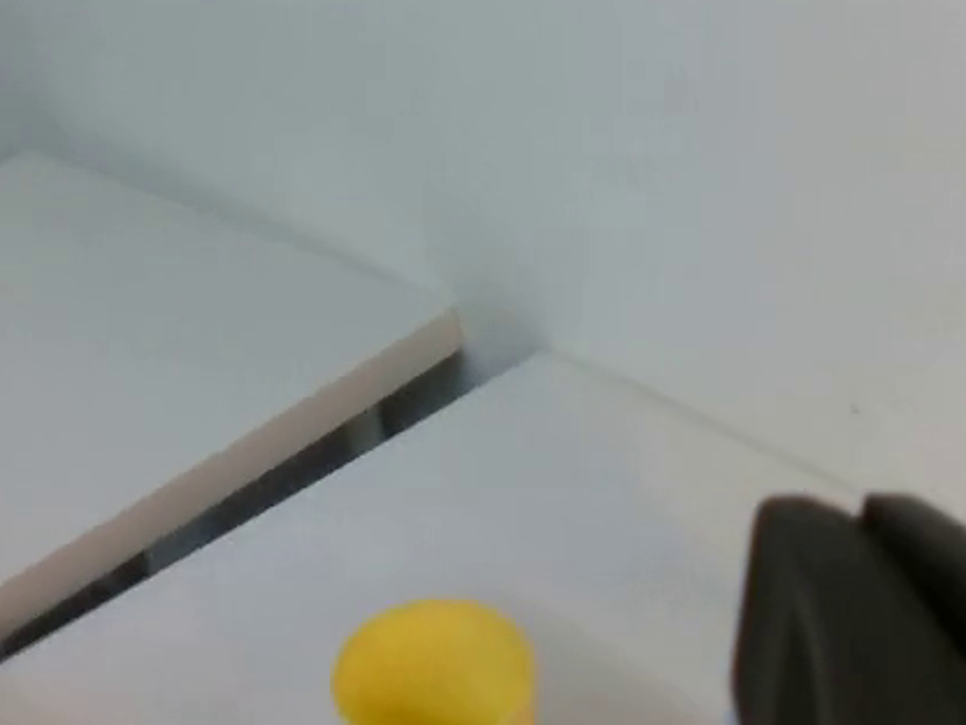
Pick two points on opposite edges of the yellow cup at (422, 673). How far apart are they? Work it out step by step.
True size ≈ 7.9 cm
Edges: (333, 673), (535, 673)
Size in the image = 535 − 333 = 202 px
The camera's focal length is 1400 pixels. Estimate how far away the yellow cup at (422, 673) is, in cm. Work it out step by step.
Depth = focal length × true size ÷ size in the image = 1400 × 7.9 ÷ 202 = 54.8 cm
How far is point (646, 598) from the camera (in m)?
0.681
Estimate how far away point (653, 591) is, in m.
0.685
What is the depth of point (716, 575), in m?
0.687
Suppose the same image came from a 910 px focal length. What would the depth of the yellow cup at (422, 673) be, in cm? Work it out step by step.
Depth = focal length × true size ÷ size in the image = 910 × 7.9 ÷ 202 = 35.6 cm
